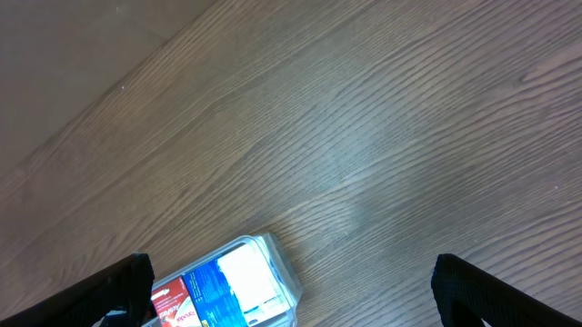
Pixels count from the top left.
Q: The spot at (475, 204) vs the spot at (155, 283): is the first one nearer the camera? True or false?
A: true
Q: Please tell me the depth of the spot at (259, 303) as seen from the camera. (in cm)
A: 42.3
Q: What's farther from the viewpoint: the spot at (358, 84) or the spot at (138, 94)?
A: spot at (138, 94)
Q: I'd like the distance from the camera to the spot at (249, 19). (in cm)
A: 49.1
